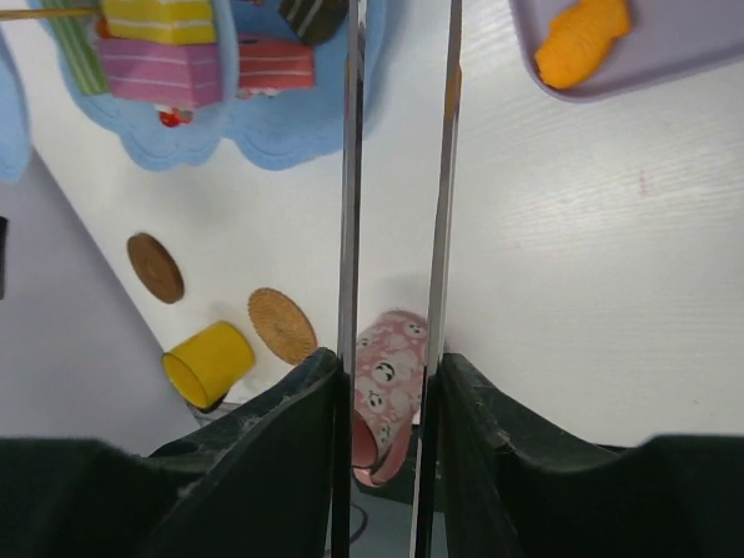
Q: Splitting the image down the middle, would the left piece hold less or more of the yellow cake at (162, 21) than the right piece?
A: More
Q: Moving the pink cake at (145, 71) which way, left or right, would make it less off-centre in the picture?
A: Right
